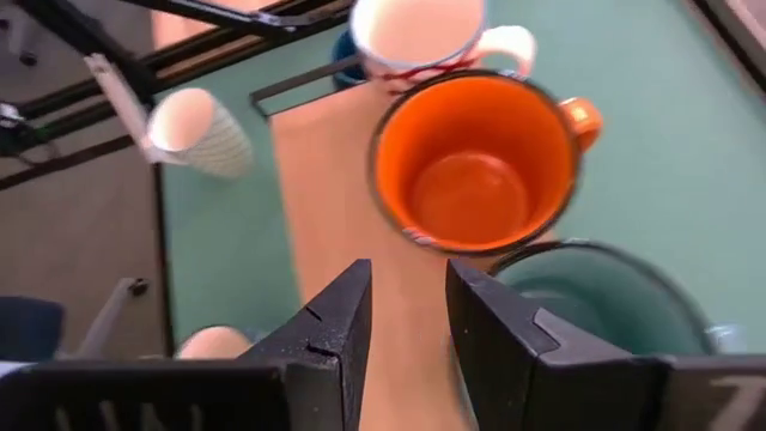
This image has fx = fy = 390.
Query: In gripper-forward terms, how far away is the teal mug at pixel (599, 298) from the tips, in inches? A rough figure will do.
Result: About 4 in, forward only.
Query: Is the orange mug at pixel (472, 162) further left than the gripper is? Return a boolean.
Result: false
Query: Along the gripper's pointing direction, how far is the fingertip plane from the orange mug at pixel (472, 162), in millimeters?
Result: About 192 mm along the axis.
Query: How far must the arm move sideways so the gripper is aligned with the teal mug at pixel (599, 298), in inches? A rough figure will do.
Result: Roughly 5 in right for the teal mug at pixel (599, 298).
